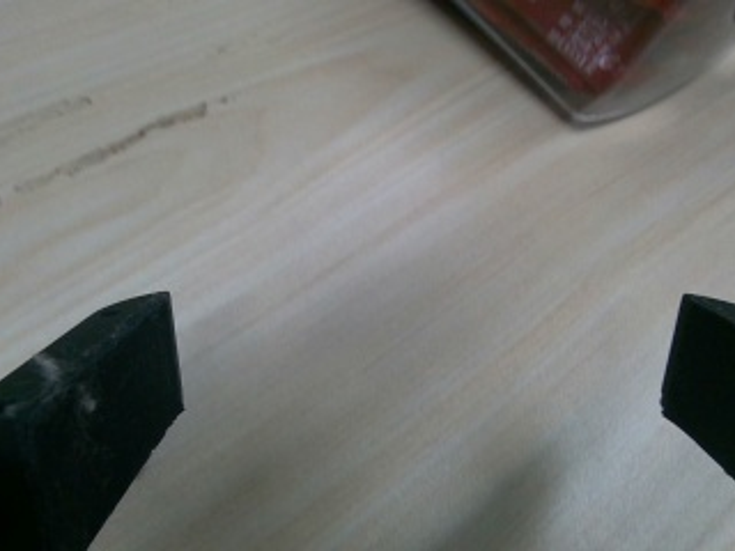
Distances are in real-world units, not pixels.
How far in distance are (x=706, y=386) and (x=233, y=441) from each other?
0.313 ft

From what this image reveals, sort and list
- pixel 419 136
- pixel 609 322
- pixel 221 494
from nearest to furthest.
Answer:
pixel 221 494, pixel 609 322, pixel 419 136

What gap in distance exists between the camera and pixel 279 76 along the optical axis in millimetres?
173

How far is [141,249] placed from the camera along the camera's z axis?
0.453 feet

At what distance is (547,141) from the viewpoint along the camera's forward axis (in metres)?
0.165

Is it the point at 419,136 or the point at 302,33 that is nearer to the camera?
the point at 419,136

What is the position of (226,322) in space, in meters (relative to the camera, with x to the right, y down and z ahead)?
(-0.036, 0.012, 0.129)

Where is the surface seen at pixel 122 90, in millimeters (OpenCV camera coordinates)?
(-81, -61, 165)

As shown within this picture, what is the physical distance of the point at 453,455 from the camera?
116 millimetres

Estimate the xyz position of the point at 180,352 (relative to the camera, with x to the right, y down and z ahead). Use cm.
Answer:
(-4.6, 1.9, 12.5)

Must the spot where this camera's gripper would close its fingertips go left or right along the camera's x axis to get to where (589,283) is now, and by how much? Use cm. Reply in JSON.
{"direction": "right", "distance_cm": 5.1}

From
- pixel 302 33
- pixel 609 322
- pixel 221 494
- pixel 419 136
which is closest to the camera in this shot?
pixel 221 494

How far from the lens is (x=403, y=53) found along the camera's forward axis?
0.596 ft

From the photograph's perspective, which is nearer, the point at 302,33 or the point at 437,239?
the point at 437,239

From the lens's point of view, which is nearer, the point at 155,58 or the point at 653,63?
the point at 653,63

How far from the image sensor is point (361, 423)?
4.68 inches

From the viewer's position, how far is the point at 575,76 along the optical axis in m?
0.157

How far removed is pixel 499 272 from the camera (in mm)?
140

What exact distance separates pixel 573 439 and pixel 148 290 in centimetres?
11.4

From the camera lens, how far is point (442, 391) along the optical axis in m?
0.123

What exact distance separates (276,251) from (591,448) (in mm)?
95

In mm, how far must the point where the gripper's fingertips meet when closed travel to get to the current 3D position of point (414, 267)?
28

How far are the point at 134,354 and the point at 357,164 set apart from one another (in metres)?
0.099

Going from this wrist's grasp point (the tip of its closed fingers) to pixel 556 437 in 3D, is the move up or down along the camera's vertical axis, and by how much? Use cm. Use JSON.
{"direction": "down", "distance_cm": 3.2}

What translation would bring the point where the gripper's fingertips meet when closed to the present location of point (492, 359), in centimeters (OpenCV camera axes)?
(2.1, 1.4, 1.5)

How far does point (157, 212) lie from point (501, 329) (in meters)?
0.102
